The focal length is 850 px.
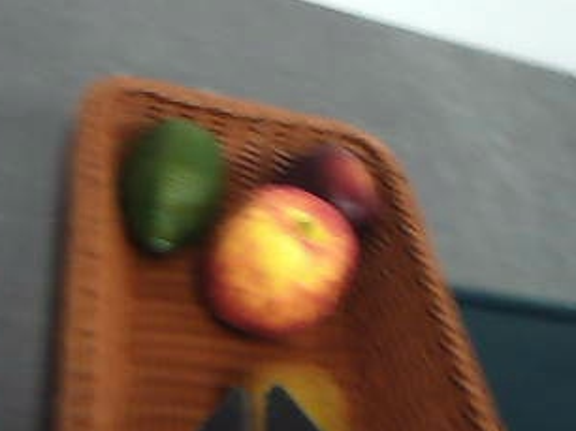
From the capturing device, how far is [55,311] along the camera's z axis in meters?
0.417

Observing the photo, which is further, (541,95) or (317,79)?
(541,95)

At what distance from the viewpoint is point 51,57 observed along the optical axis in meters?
0.570

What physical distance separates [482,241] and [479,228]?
0.045ft

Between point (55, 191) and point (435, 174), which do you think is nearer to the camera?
point (55, 191)

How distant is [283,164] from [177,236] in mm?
109

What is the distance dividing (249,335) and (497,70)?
49.7 centimetres

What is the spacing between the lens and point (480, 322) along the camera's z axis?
53.9 cm

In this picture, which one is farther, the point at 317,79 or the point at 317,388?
the point at 317,79

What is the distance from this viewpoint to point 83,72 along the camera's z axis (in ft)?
1.883

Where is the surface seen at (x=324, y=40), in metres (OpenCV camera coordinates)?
(0.032, -0.153, 0.746)

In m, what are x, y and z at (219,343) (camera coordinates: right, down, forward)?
(-0.035, 0.065, 0.430)

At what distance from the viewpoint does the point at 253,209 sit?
410 mm

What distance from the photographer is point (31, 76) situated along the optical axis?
548 millimetres

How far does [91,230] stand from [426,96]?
1.405ft

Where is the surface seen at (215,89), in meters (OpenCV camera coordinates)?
(-0.053, -0.092, 0.621)

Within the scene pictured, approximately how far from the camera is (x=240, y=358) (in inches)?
16.90

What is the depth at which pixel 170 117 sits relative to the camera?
0.478 metres

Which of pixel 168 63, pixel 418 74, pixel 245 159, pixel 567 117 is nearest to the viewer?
pixel 245 159

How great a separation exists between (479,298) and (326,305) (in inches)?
6.70

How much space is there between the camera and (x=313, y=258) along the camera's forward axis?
1.327 feet

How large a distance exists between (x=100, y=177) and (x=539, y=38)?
60.2 centimetres

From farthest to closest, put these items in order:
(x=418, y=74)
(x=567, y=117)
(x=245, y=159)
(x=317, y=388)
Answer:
(x=567, y=117)
(x=418, y=74)
(x=245, y=159)
(x=317, y=388)
